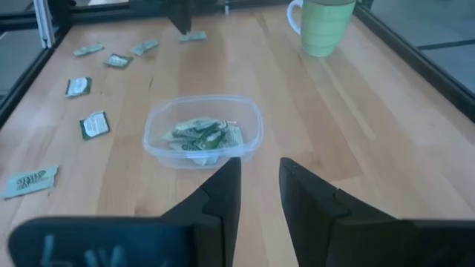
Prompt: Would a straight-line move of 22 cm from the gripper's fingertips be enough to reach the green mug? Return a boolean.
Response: False

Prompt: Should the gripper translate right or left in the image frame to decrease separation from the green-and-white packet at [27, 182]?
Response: Left.

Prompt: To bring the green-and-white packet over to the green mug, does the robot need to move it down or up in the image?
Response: Up.

